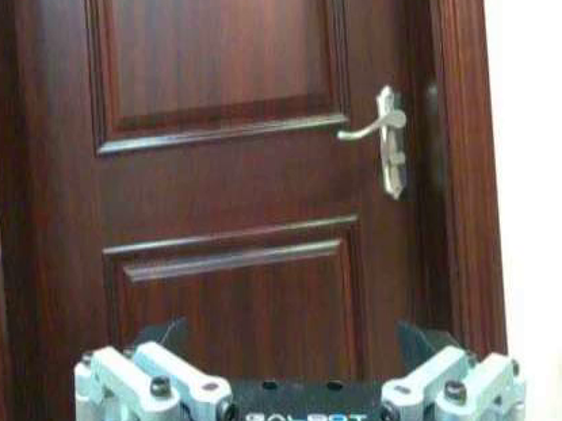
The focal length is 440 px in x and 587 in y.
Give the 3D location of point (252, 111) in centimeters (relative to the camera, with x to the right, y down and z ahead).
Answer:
(-5.0, -12.7, 75.6)

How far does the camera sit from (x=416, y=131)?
0.758 meters

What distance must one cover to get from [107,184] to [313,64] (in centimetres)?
38.4

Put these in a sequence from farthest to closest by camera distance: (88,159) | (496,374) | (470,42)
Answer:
(88,159) > (470,42) > (496,374)

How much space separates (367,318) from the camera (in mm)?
779

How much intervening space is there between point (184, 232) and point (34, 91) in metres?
0.305

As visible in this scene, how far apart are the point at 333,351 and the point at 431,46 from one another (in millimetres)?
413

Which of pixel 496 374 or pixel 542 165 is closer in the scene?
pixel 496 374

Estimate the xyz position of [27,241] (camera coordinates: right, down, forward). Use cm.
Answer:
(-41.2, 3.8, 70.8)

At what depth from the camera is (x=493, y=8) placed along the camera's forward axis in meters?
0.680

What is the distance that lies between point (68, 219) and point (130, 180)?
0.115 metres

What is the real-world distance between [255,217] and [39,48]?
419mm

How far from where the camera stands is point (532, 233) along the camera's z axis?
69.0cm

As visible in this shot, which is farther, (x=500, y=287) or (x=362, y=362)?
(x=362, y=362)

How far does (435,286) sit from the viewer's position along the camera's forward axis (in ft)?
2.433

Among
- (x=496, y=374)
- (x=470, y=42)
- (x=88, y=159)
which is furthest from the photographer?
(x=88, y=159)

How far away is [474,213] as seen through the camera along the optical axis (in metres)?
0.669

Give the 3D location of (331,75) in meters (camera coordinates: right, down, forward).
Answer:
(0.086, -0.176, 0.764)

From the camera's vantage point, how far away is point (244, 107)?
2.478 ft

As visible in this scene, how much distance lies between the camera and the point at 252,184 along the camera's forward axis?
76.0 centimetres

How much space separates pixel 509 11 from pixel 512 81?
8.2 centimetres

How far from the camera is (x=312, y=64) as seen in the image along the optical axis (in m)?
0.762

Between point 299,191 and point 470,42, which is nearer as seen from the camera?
point 470,42
